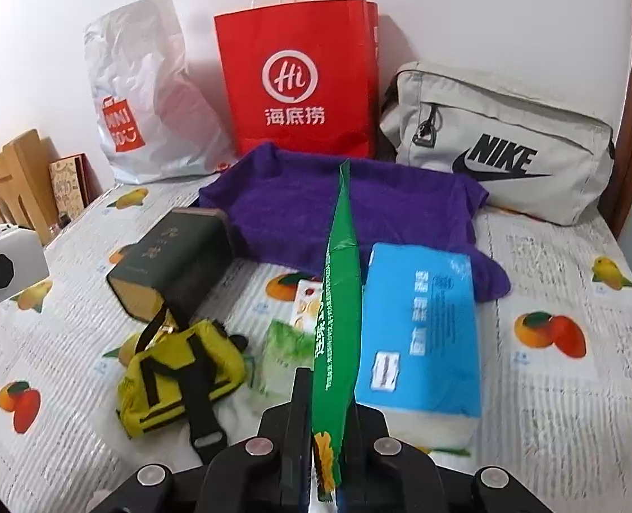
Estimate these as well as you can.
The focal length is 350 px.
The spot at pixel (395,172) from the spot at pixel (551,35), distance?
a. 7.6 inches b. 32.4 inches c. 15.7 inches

c

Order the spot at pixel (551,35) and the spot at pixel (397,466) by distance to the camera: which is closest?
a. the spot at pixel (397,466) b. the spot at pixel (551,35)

a

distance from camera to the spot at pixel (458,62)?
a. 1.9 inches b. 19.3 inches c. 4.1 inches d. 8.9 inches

b

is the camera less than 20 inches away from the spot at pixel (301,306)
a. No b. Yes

b

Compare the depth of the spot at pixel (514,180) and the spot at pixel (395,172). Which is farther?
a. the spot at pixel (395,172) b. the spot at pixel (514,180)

a

